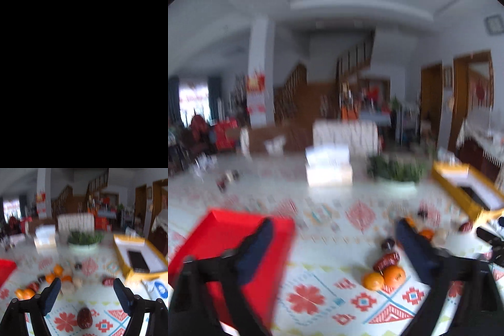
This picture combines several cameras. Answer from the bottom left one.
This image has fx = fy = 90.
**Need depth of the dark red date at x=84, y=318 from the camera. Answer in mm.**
129

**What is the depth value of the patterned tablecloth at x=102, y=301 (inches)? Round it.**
7

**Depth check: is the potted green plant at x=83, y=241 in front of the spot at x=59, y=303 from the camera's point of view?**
Nope.

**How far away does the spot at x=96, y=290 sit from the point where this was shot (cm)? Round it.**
22

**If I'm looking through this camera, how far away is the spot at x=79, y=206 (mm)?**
3468

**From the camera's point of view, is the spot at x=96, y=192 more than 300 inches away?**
Nope.

